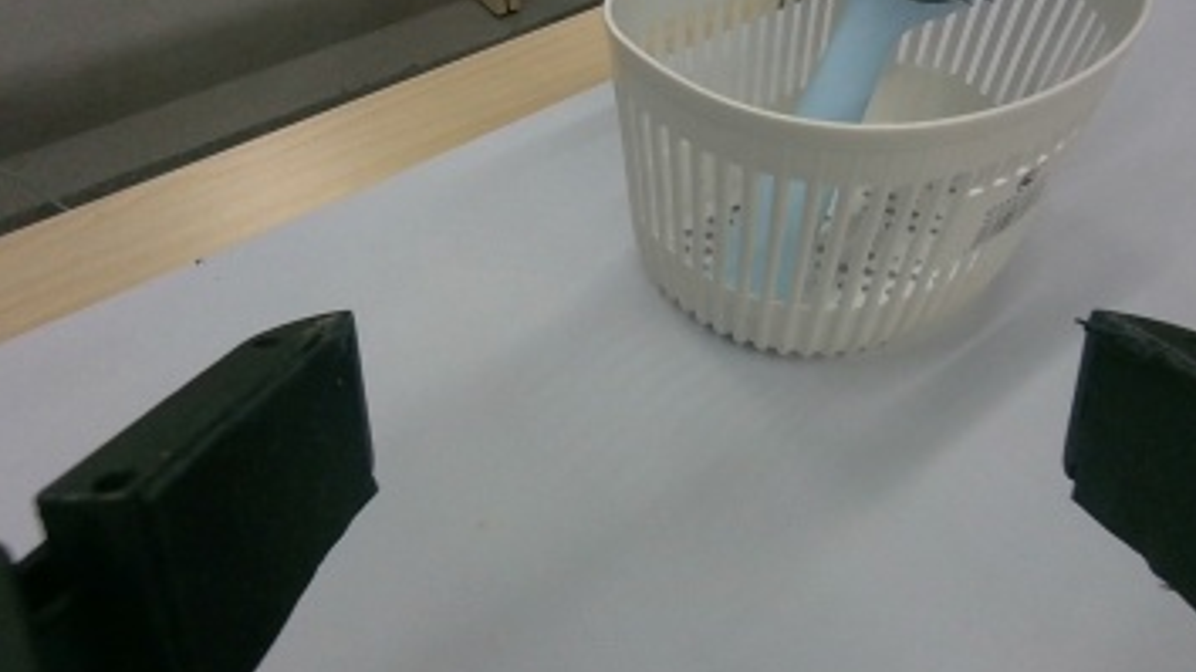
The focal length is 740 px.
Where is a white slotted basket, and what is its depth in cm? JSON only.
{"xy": [913, 184], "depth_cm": 17.9}
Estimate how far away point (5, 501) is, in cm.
21.9
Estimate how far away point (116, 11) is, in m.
1.773
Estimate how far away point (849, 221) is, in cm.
19.0
